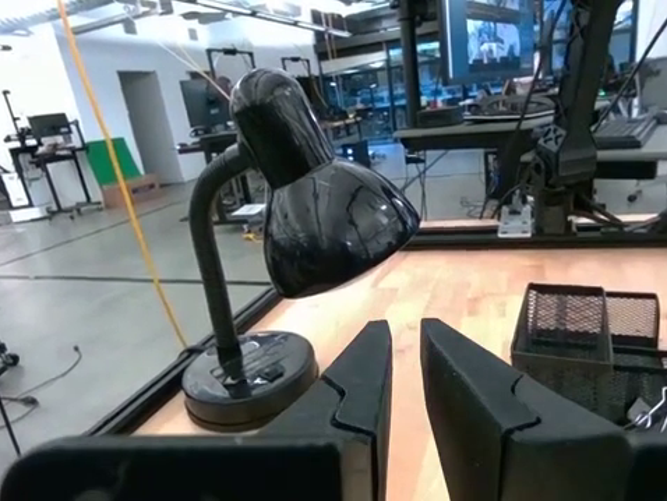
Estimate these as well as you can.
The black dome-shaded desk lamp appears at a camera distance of 32.6 cm.
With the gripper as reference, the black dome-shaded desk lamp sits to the left.
